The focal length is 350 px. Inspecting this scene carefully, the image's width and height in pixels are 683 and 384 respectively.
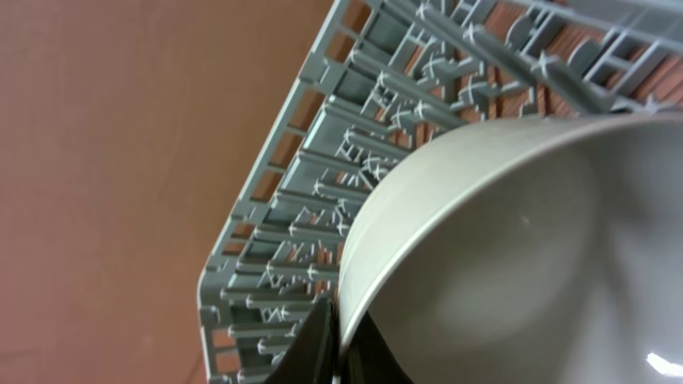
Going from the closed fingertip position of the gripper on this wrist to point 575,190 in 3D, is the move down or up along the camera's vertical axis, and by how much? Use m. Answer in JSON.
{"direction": "up", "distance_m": 0.035}

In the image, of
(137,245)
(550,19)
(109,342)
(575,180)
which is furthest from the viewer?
(109,342)

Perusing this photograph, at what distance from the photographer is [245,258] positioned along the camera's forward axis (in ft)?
1.565

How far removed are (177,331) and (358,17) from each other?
58.4 cm

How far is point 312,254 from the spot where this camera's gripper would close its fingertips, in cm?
33.4

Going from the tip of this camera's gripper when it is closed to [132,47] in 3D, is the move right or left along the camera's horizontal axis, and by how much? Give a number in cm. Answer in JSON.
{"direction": "left", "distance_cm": 19.8}

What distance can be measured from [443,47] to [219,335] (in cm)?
41.9

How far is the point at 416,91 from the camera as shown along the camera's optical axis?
0.283 m

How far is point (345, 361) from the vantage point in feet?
0.234

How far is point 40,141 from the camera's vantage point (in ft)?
1.136

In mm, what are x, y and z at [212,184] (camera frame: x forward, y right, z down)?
(458, -166, -9)

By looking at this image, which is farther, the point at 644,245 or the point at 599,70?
the point at 599,70

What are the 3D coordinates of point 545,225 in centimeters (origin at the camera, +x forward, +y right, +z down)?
(13.0, 7.8, 1.3)

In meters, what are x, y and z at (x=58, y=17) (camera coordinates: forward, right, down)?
(0.296, -0.242, -0.149)

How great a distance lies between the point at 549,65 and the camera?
0.164 metres

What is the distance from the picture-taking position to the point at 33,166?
0.358 m

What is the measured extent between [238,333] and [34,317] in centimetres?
30.6

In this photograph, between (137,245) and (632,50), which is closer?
(632,50)

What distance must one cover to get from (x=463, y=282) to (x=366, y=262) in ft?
0.245

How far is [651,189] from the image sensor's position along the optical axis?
0.350ft

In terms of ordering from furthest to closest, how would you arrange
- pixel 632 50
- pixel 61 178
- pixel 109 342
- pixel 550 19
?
pixel 109 342, pixel 61 178, pixel 550 19, pixel 632 50

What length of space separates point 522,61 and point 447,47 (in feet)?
0.322

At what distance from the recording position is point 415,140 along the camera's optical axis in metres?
0.331

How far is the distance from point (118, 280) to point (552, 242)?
54.2 centimetres

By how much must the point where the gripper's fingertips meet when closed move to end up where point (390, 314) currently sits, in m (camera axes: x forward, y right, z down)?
(0.037, 0.020, 0.012)

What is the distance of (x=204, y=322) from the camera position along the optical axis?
442 millimetres

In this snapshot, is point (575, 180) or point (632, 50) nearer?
point (575, 180)
